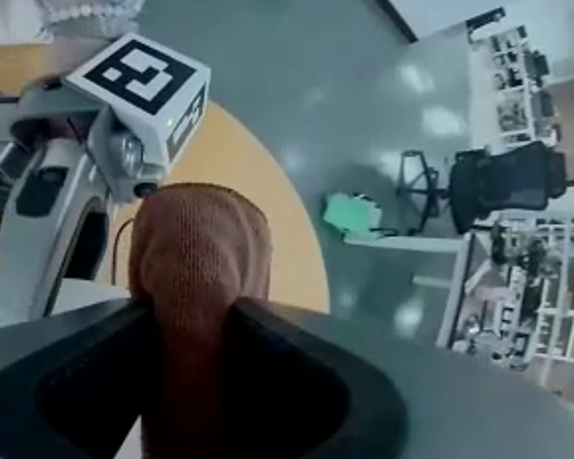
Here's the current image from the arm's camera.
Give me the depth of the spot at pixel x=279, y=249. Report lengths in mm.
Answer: Around 543 mm.
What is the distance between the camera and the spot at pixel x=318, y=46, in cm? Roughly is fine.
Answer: Around 159 cm.
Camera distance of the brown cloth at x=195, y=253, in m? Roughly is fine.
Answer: Around 0.11 m.
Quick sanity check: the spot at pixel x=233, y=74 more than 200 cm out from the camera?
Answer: Nope.
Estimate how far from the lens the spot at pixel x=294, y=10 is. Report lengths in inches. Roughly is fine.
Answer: Around 57 in.
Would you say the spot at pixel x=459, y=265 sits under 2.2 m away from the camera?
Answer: Yep.
